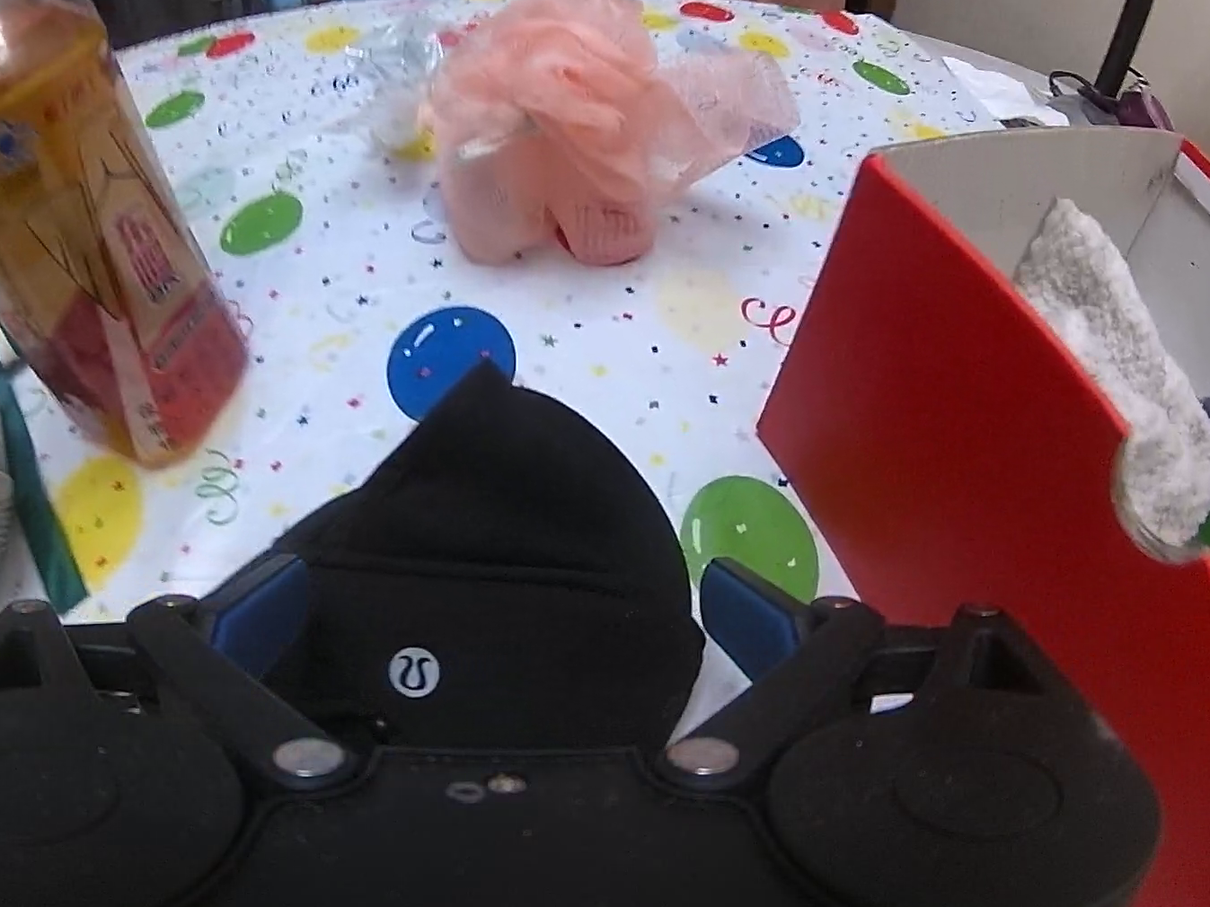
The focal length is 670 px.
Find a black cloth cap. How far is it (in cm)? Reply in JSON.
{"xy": [501, 584], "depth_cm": 16.1}
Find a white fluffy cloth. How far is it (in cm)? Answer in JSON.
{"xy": [1074, 276], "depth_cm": 18.0}
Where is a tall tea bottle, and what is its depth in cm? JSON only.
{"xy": [27, 146], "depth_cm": 11.7}
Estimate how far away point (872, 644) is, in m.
0.081
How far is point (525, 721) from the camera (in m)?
0.141
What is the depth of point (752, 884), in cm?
4.3
